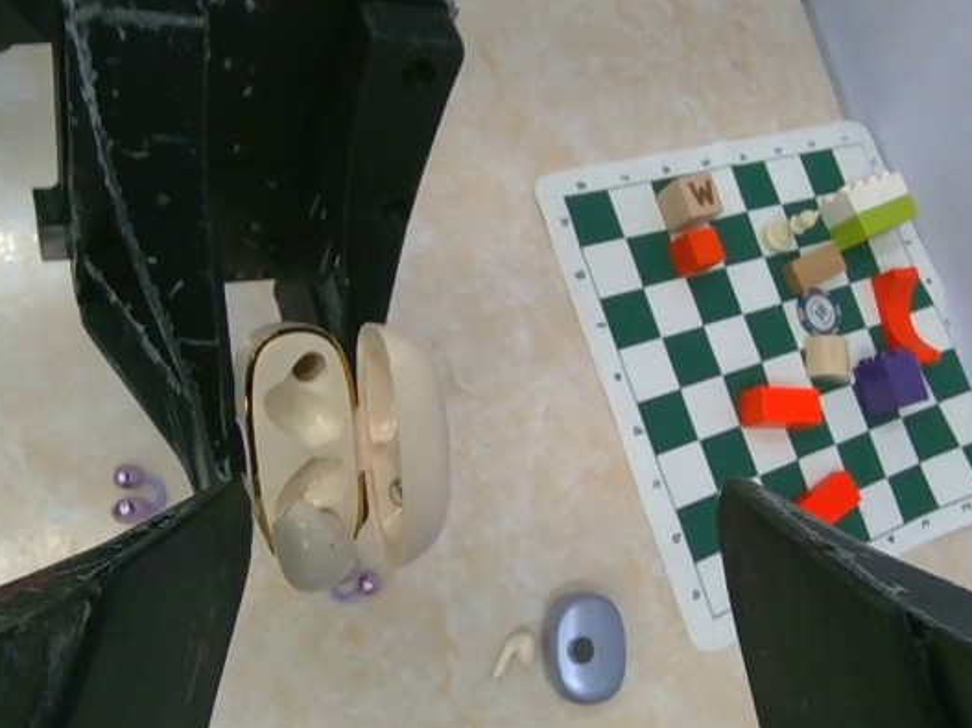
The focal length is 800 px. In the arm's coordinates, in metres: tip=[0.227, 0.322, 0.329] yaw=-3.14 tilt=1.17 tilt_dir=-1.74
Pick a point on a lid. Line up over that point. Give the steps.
Lid: at (404, 437)
Going straight down, the gripper lands at: (448, 509)
Error right in the image: about -0.011 m
Error up in the image: about 0.014 m
Image right, in the arm's axes = (cos(yaw), sin(yaw)) = (cos(-3.14), sin(-3.14)) = (-1.000, -0.002)
Image up, in the arm's axes = (-sin(yaw), cos(yaw)) = (0.002, -1.000)
Move = error right * image right + error up * image up = -0.011 * (-1.000, -0.002) + 0.014 * (0.002, -1.000) = (0.011, -0.014) m
Target = tip + move = (0.227, 0.322) + (0.011, -0.014) = (0.238, 0.308) m
Length of the move = sqrt(0.011^2 + (-0.014)^2) = 0.018 m
Lined up before moving (within 0.02 m)? 0.018 < 0.02, so yes
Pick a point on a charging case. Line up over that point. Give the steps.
Charging case: at (345, 437)
Going straight down, the gripper lands at: (448, 509)
Error right in the image: about -0.021 m
Error up in the image: about 0.015 m
Image right, in the arm's axes = (cos(yaw), sin(yaw)) = (cos(-3.14), sin(-3.14)) = (-1.000, -0.002)
Image up, in the arm's axes = (-sin(yaw), cos(yaw)) = (0.002, -1.000)
Move = error right * image right + error up * image up = -0.021 * (-1.000, -0.002) + 0.015 * (0.002, -1.000) = (0.021, -0.015) m
Target = tip + move = (0.227, 0.322) + (0.021, -0.015) = (0.248, 0.307) m
Length of the move = sqrt(0.021^2 + (-0.015)^2) = 0.026 m
Lined up before moving (within 0.02 m)? 0.026 >= 0.02, so no
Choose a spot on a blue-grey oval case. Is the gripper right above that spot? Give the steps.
Blue-grey oval case: at (583, 625)
Going straight down, the gripper lands at: (448, 509)
Error right in the image: about 0.172 m
Error up in the image: about -0.029 m
Image right, in the arm's axes = (cos(yaw), sin(yaw)) = (cos(-3.14), sin(-3.14)) = (-1.000, -0.002)
Image up, in the arm's axes = (-sin(yaw), cos(yaw)) = (0.002, -1.000)
Move = error right * image right + error up * image up = 0.172 * (-1.000, -0.002) + (-0.029) * (0.002, -1.000) = (-0.172, 0.029) m
Target = tip + move = (0.227, 0.322) + (-0.172, 0.029) = (0.055, 0.351) m
Length of the move = sqrt((-0.172)^2 + 0.029^2) = 0.174 m
Lined up (within 0.02 m)? 0.174 >= 0.02, so no
